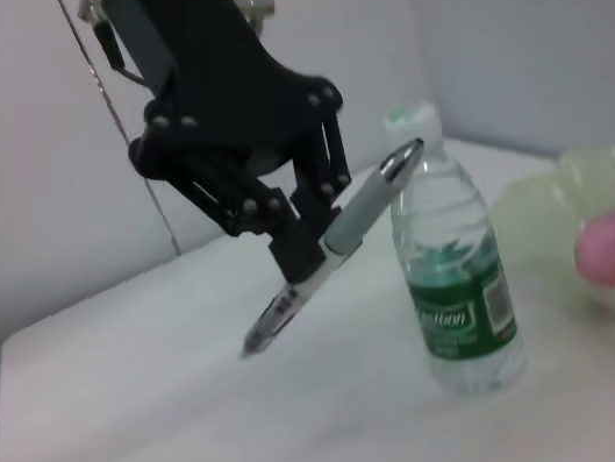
Operator: Depth of point (566, 445) from the viewer, in centimeters?
Robot: About 37.9 centimeters
Operator: please estimate depth for point (328, 19)
(in centimeters)
Robot: About 86.3 centimeters
Operator: When you look at this photo, can you tell me which of the two, point (583, 198) or point (100, 206), is positioned farther away from the camera that took it?
Robot: Point (100, 206)
